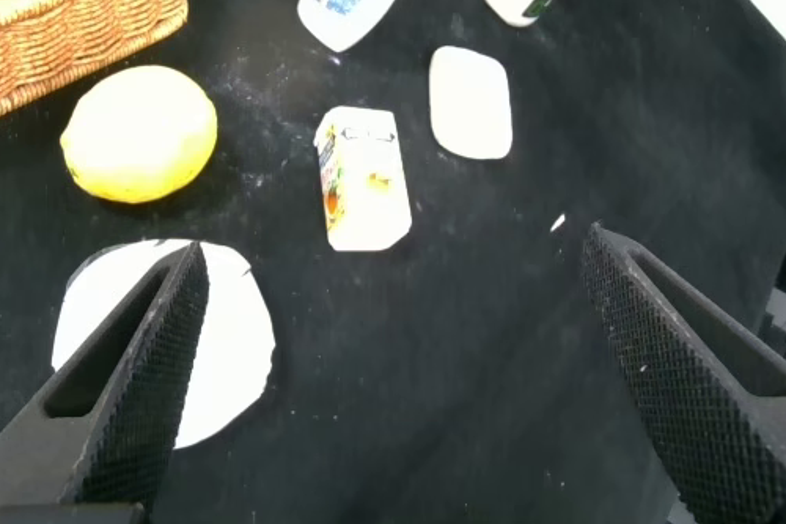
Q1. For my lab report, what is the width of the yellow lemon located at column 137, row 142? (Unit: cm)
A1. roughly 7.7 centimetres

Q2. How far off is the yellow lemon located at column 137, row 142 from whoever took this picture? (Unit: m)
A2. roughly 0.248 metres

